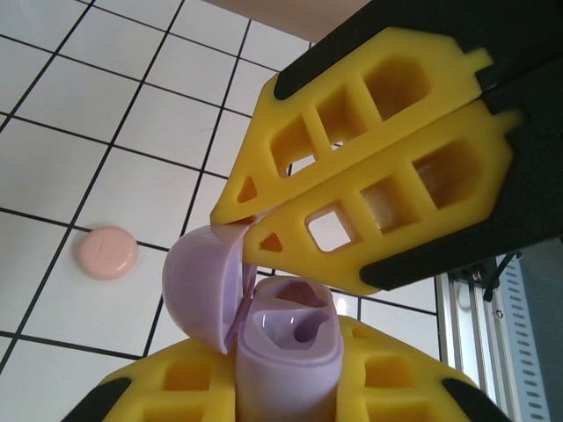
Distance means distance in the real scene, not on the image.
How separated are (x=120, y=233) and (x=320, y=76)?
11.53 inches

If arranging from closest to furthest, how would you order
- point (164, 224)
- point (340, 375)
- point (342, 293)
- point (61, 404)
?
point (340, 375)
point (61, 404)
point (164, 224)
point (342, 293)

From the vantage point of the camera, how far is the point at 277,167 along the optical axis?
3.06 inches

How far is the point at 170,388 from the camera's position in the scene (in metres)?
0.067

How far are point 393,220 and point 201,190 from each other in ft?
1.082

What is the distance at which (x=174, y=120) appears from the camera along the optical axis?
1.349 ft

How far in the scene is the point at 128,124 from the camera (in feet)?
1.281

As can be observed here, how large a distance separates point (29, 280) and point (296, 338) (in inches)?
12.29

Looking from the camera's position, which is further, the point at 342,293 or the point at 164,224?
the point at 342,293

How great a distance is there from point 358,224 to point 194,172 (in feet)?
1.118

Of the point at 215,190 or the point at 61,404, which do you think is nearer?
the point at 61,404

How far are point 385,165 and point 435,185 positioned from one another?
0.041ft

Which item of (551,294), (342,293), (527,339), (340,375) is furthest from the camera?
(551,294)

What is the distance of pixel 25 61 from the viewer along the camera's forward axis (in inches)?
15.21

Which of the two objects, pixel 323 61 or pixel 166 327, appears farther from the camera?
pixel 166 327

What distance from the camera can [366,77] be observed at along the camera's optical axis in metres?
0.069

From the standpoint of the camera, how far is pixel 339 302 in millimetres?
370

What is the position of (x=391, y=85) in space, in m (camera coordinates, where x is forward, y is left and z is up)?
(0.071, -0.023, 0.026)

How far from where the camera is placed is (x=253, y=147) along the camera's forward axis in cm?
7.8

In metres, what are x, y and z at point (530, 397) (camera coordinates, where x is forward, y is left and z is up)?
(0.388, -0.282, -0.208)

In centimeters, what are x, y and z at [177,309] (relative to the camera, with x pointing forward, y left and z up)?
(6.4, 1.9, -1.8)

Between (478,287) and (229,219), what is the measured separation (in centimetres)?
44.6

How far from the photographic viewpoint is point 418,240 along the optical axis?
0.211ft
